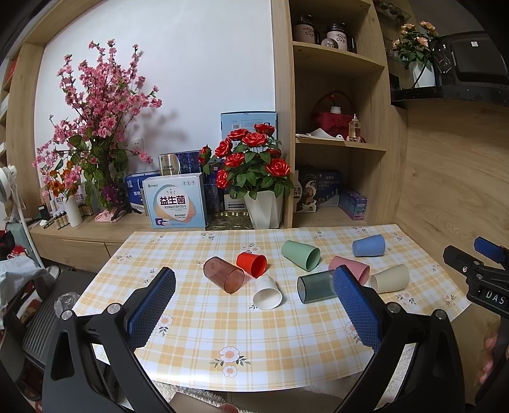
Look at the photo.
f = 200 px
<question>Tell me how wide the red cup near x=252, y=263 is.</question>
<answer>56mm.</answer>
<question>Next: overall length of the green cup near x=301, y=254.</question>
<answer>124mm.</answer>
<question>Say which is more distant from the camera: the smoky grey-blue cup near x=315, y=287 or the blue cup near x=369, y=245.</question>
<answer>The blue cup.</answer>
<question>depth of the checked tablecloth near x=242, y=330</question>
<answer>355mm.</answer>
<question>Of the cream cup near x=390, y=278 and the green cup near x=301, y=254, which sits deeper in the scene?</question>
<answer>The green cup.</answer>
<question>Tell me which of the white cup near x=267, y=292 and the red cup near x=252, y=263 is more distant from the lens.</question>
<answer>The red cup.</answer>
